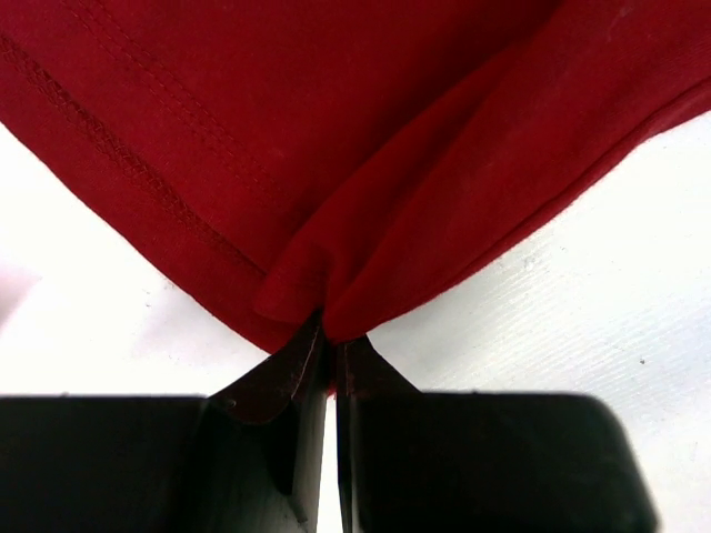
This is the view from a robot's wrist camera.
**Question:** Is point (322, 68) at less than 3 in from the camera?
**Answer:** No.

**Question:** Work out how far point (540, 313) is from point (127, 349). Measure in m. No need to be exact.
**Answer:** 0.15

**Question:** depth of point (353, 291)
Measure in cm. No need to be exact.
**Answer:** 13

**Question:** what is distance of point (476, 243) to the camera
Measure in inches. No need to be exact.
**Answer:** 5

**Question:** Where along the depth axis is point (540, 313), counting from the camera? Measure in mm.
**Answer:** 147

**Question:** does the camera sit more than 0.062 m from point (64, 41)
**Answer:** Yes.

